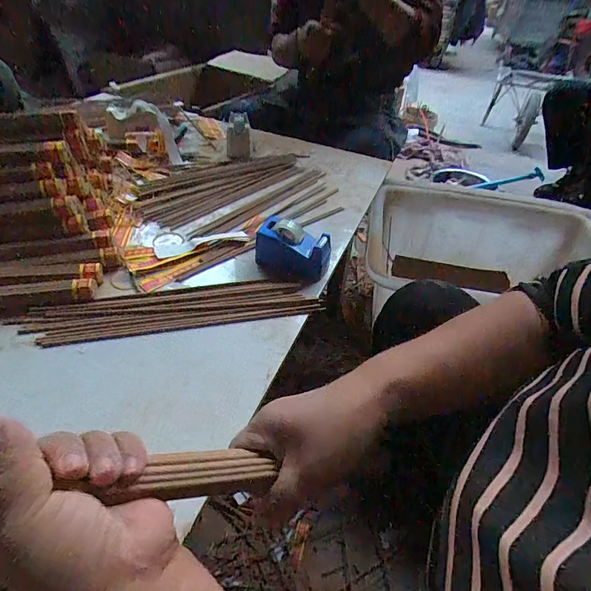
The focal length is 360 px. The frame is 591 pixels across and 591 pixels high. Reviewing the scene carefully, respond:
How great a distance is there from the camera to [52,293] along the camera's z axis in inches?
16.78

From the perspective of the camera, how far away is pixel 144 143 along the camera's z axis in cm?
71.9

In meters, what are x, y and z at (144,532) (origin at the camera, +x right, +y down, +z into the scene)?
(-0.075, 0.119, 0.182)

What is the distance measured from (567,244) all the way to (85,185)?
109.6 centimetres

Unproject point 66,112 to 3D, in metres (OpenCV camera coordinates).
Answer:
(-0.320, -0.256, 0.508)

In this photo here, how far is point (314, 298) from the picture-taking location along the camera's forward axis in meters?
0.46

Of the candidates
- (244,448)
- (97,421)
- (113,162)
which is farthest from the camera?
(113,162)

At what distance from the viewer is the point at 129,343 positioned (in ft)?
1.32

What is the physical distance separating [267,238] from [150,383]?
23.2 centimetres

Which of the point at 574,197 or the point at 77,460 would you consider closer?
the point at 77,460

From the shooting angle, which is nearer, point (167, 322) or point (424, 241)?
point (167, 322)

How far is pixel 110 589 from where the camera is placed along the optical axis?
0.528ft

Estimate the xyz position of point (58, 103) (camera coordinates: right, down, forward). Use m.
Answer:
(-0.323, -0.261, 0.495)

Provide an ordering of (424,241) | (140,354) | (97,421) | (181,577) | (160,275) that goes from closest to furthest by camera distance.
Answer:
1. (181,577)
2. (97,421)
3. (140,354)
4. (160,275)
5. (424,241)

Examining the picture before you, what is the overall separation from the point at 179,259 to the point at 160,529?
36.6 cm

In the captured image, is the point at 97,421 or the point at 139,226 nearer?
the point at 97,421

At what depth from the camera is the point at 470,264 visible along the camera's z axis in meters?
1.03

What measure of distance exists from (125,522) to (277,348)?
9.67 inches

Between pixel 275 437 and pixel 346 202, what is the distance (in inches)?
19.58

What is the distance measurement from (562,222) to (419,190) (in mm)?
382

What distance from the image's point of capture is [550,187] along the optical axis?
5.061 ft

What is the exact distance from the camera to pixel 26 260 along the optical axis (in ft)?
1.47

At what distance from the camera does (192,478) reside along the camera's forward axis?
210 mm
